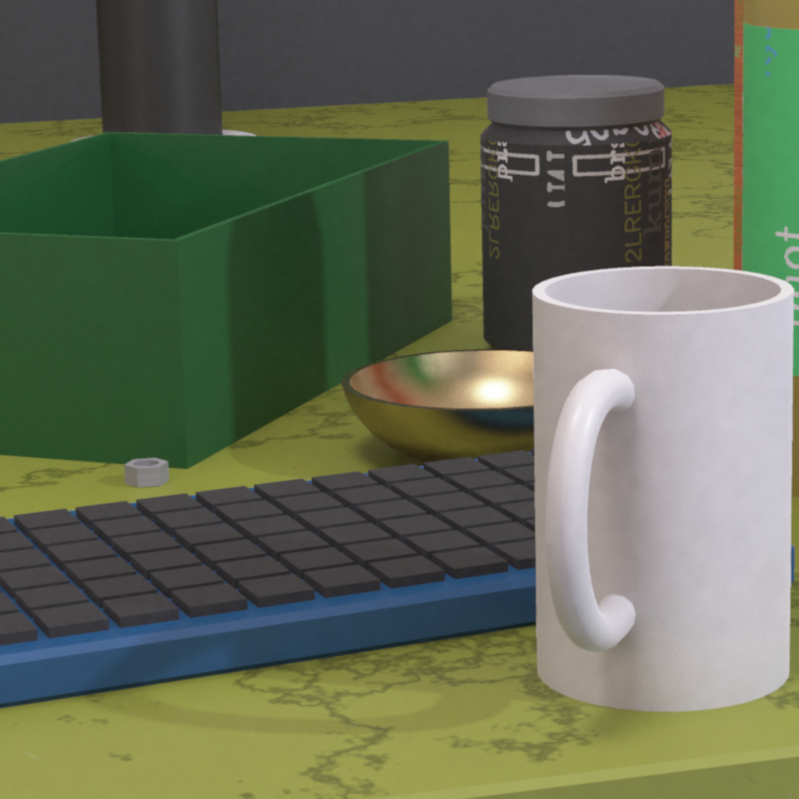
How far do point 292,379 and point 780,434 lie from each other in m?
0.355

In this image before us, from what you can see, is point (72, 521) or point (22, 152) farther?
point (22, 152)

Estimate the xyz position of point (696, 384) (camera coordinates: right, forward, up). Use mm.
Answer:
(71, 617, 4)

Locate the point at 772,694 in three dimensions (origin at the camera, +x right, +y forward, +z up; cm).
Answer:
(9.4, 64.6, -7.4)

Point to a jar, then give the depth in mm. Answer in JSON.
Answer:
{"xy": [569, 188], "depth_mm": 1006}

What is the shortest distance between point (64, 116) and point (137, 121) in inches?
18.23

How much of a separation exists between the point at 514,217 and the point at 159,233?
213 millimetres

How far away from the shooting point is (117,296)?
876mm

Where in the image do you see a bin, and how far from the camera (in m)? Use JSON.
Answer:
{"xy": [211, 294], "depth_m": 0.891}

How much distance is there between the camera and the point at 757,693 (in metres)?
0.642

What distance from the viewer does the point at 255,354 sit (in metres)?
0.929

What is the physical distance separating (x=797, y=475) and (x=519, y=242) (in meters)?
0.226

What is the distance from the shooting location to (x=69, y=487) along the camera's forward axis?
861mm

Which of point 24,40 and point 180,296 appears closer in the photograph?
point 180,296

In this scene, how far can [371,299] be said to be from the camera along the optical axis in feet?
3.392

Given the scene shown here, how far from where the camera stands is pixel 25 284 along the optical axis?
2.915 feet

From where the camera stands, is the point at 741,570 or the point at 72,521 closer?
the point at 741,570

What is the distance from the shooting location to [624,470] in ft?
2.047

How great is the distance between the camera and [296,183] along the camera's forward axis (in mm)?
1135
